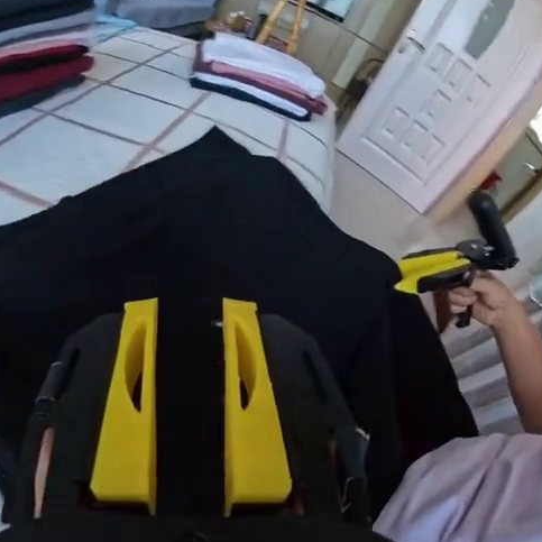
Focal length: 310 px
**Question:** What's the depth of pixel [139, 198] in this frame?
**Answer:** 32.8 cm

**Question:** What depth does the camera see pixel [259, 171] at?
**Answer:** 46.2 cm

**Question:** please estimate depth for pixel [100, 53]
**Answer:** 61.7 cm

